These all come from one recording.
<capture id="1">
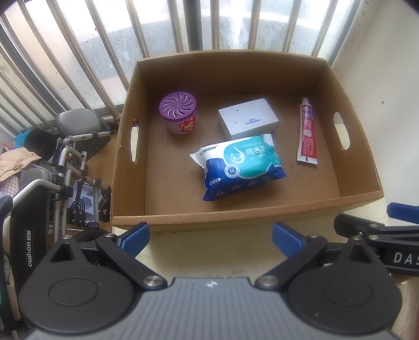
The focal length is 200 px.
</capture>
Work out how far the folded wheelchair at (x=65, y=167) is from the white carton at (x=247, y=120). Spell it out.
Five hundred forty-six millimetres.
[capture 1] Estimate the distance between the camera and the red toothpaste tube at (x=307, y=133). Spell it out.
Three hundred nineteen millimetres.
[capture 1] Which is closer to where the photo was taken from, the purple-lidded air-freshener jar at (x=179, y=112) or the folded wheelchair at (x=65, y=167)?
The purple-lidded air-freshener jar.
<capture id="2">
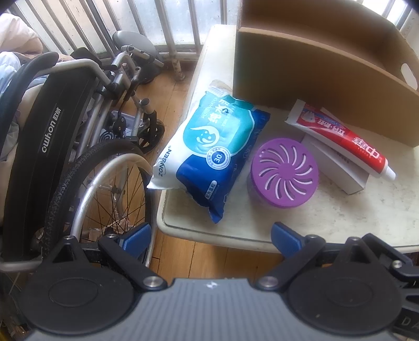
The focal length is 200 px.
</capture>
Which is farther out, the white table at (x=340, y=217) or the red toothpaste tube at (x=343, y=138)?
The white table.
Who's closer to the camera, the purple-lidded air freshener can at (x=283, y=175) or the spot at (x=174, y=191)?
The purple-lidded air freshener can at (x=283, y=175).
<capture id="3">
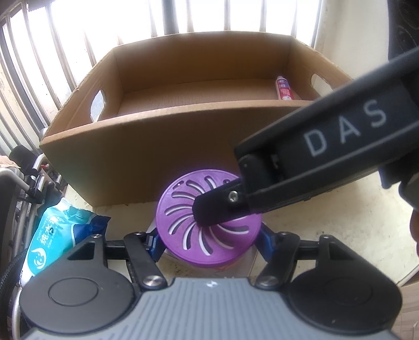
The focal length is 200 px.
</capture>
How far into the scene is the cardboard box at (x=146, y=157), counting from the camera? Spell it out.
One hundred fifty millimetres.
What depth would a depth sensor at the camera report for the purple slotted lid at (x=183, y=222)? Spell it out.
One hundred fifteen millimetres.
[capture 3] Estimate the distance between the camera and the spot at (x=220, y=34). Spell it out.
Two hundred ninety-six millimetres.
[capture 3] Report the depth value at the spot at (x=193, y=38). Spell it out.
Two hundred ninety-seven millimetres.
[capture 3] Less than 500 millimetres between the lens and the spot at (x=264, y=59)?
Yes.
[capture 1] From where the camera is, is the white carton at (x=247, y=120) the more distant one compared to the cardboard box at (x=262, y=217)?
Yes.
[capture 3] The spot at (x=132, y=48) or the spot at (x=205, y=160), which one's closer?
The spot at (x=205, y=160).
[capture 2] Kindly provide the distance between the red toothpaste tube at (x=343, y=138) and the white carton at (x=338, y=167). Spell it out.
Thirty-five millimetres.
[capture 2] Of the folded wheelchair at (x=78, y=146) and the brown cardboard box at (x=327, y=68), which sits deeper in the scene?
The folded wheelchair.
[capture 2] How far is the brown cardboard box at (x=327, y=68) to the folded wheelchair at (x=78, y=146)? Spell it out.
Five hundred eight millimetres.
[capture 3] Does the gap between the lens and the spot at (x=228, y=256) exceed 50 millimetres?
Yes.
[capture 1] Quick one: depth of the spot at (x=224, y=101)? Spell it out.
Three hundred sixty millimetres.
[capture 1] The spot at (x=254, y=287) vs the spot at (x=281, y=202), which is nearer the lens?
The spot at (x=254, y=287).
